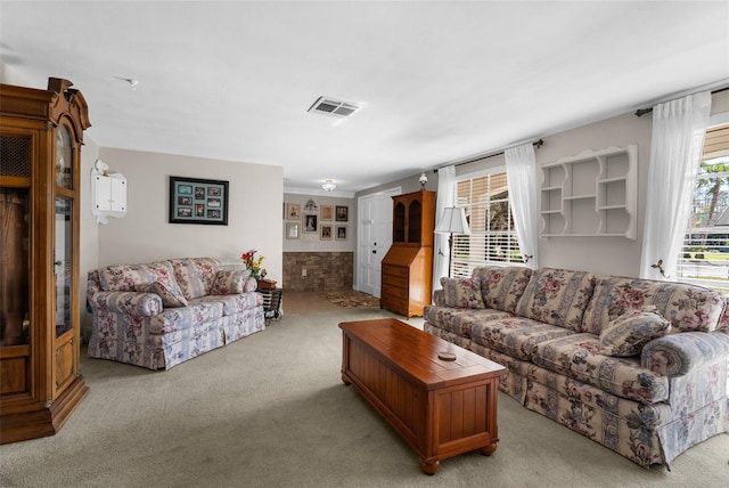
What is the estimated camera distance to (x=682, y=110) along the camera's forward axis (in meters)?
2.66

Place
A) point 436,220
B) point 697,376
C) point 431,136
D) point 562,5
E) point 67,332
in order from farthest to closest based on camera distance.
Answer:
point 436,220 → point 431,136 → point 67,332 → point 697,376 → point 562,5

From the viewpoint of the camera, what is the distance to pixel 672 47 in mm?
2051

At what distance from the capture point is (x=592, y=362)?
7.04ft

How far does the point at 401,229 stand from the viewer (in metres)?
5.94

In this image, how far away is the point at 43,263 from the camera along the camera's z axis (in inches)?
83.4

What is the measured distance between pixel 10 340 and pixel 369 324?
234 cm

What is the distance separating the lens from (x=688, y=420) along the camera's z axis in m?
2.03

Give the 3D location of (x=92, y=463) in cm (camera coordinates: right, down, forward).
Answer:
(-143, 115, 184)

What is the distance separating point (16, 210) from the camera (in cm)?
211

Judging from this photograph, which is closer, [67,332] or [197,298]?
[67,332]

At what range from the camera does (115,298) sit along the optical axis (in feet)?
10.7

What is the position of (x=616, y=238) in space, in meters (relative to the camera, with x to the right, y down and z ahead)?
(2.27, -0.05, 3.14)

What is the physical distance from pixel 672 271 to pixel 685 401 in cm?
114

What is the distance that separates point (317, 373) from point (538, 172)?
122 inches

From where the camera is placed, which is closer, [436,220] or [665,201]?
[665,201]

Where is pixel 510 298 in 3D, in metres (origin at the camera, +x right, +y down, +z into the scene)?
(1.46, 0.54, 3.50)

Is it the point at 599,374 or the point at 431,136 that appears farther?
the point at 431,136

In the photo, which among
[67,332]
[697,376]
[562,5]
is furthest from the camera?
[67,332]

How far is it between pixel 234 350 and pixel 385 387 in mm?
2135

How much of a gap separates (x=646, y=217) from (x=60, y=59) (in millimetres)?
4421

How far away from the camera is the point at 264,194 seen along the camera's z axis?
17.3 ft

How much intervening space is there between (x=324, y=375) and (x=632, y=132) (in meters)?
3.42
